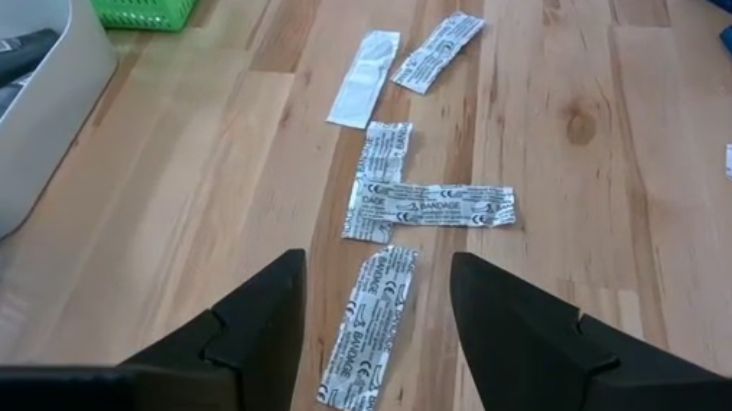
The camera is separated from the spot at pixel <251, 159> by 12.1 inches.
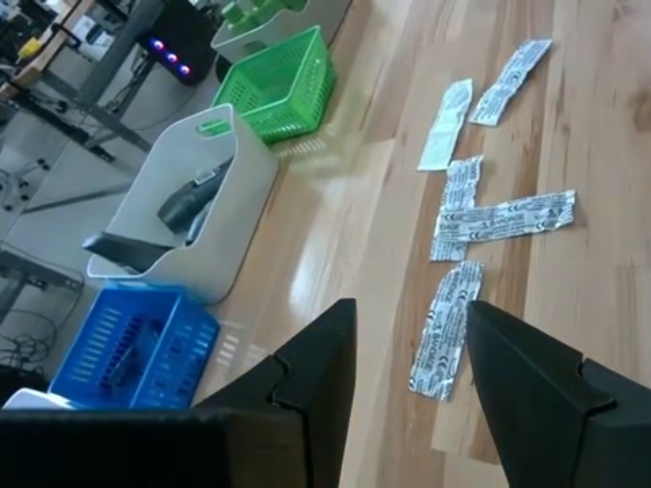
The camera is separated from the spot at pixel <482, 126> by 13.3 inches.
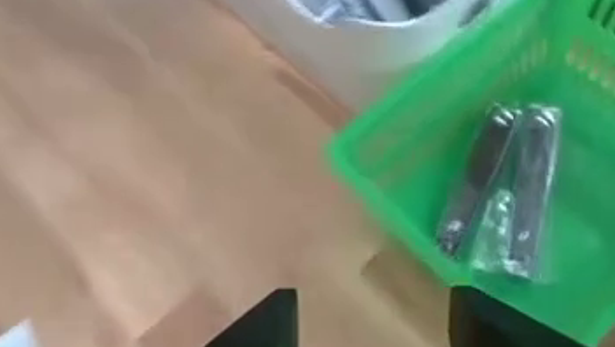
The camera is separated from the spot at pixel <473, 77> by 9.7 inches.
